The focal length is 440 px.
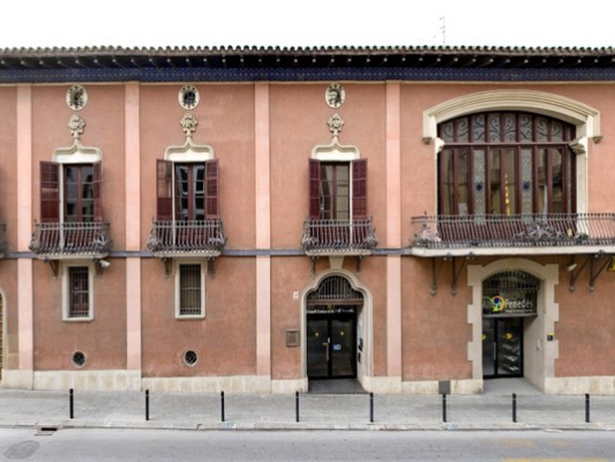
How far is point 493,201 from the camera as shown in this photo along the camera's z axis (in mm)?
14313

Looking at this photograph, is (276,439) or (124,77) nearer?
(276,439)

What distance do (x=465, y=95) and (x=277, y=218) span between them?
687 centimetres

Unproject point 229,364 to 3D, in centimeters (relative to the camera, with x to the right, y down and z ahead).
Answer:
(-238, 401, 1309)

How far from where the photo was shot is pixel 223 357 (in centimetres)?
1309

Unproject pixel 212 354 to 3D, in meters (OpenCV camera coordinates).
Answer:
(-2.86, 3.70, 13.05)

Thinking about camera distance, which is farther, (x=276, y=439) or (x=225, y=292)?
(x=225, y=292)

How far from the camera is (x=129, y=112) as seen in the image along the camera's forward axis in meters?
12.8

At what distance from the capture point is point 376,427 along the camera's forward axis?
35.9 ft

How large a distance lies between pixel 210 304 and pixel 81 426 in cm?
458

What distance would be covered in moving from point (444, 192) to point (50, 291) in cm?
1248

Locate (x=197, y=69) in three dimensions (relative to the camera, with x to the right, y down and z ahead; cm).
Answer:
(-332, -486, 1304)

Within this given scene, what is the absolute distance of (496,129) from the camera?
1443cm

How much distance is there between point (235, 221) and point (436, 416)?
766 centimetres

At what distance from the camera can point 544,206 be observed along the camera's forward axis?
1458cm

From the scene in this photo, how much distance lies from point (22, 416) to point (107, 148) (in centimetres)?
766

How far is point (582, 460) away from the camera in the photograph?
9876 mm

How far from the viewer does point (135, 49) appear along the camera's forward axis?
12286mm

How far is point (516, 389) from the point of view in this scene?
14369 millimetres

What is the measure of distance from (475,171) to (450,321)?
4719 mm

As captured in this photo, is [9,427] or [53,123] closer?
[9,427]
